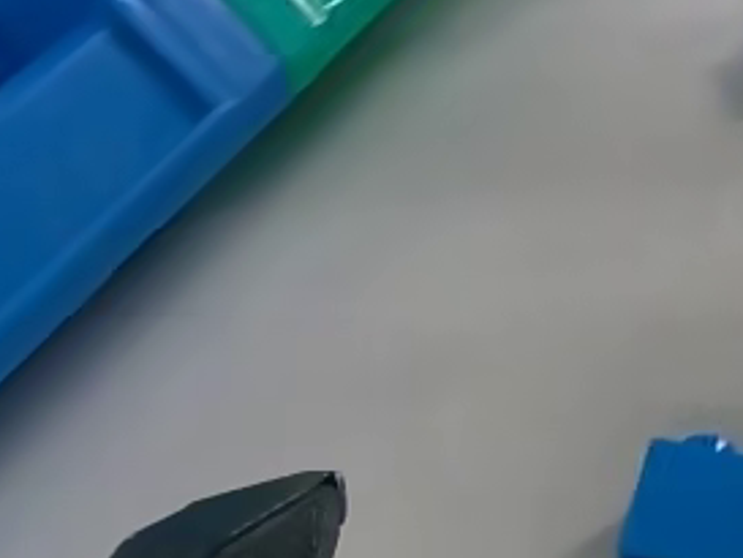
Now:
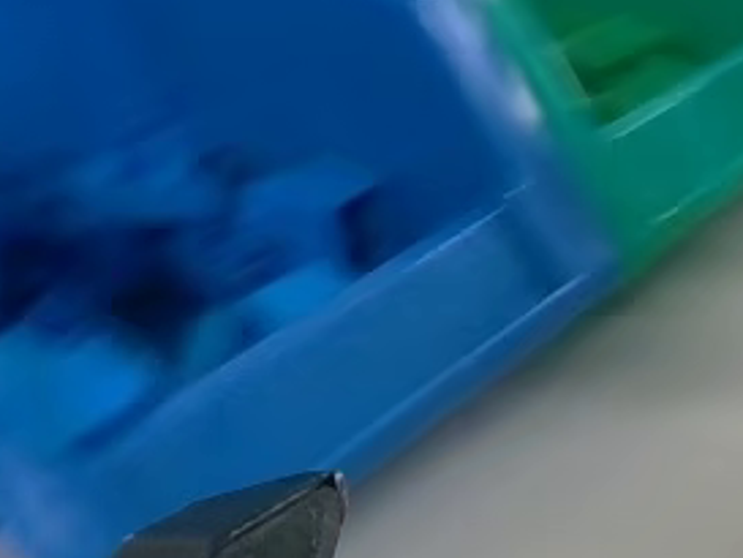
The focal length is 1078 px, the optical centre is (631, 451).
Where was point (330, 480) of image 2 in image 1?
on the gripper
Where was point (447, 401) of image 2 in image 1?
[94, 273]
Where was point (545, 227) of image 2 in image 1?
[177, 37]
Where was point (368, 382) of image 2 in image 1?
out of view
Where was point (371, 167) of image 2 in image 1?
out of view
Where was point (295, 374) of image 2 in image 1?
out of view
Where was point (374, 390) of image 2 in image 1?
out of view
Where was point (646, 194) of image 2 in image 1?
out of view
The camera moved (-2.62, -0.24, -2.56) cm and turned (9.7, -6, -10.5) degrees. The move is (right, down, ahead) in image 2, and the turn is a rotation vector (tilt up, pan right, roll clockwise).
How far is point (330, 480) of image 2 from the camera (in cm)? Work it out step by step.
In image 1: it moves with the camera, so can't triangulate
Depth by eye ≈ 9.8 cm
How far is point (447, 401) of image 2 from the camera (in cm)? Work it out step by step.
In image 1: (94, 273)
Lens distortion: small
Corrected for the turn = (94, 273) rotated by (-9.7, 6, 10.5) degrees = (259, 381)
Parallax in x = 259 − 447 = -188 px
Pixels from centre = 259 − 631 = -372 px
Depth = (focal length × move right − pixels from centre × move ahead) / parallax = (1078 × (-2.62) − (-372) × (-2.56)) / (-188) = (-2824.36 − 952.32) / (-188) = -3776.68 / (-188) = 20.1 cm
